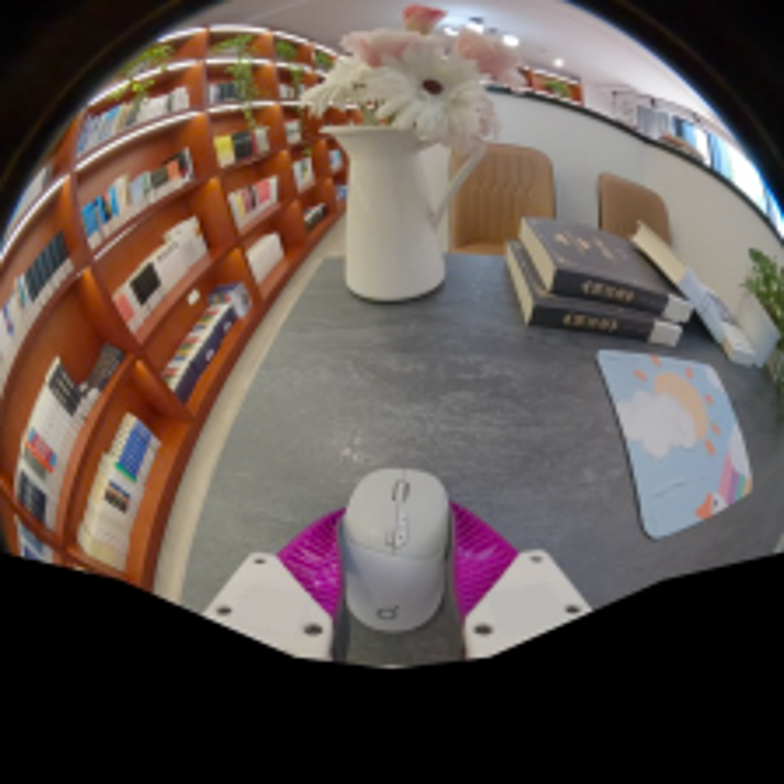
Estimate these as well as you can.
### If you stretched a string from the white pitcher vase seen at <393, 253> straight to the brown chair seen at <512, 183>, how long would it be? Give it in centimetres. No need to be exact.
96 centimetres.

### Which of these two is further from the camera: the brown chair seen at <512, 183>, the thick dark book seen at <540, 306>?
The brown chair.

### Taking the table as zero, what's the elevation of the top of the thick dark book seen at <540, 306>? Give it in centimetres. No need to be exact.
3 centimetres.

